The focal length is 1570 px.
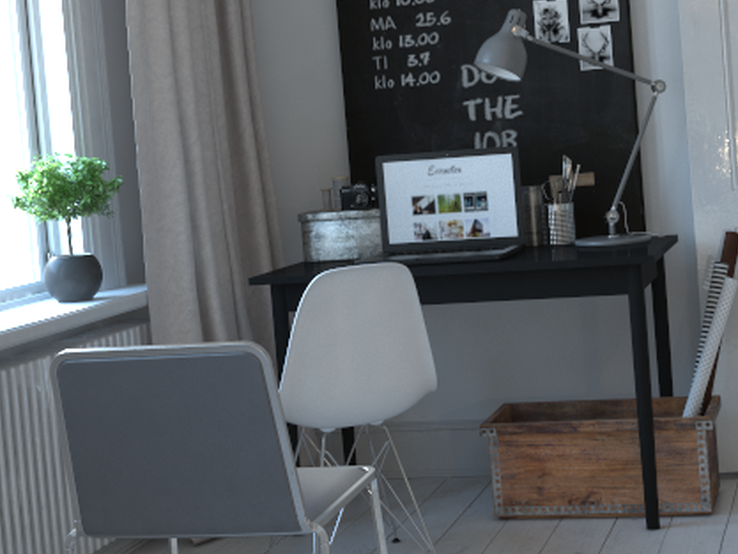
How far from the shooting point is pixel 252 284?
178 inches

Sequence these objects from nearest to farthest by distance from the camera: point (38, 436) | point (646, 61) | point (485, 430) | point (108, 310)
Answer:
point (38, 436), point (108, 310), point (485, 430), point (646, 61)

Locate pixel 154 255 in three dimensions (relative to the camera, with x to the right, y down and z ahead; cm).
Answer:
(-60, -6, 449)

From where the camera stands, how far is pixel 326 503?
304 centimetres

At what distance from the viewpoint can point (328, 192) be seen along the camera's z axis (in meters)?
4.97

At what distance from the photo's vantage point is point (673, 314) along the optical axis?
4.94m

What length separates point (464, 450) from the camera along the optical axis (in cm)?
518

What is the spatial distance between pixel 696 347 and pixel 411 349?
132 cm

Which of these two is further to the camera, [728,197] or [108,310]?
[728,197]

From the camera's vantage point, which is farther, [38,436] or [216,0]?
[216,0]

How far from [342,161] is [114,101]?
0.83 meters

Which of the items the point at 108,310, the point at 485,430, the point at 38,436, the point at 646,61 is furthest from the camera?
the point at 646,61

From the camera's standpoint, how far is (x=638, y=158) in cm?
487

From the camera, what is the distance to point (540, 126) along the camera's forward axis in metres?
4.94

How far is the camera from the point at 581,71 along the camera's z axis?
489cm

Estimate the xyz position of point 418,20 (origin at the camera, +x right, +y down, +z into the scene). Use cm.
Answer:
(16, -83, 502)

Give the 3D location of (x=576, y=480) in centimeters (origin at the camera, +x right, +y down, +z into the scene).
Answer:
(59, 58, 448)

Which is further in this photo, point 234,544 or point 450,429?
point 450,429

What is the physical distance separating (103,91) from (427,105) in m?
1.05

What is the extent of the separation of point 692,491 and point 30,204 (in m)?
1.98

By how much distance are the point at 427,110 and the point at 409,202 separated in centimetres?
43

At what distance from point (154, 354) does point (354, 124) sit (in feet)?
7.87

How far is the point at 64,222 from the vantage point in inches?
178
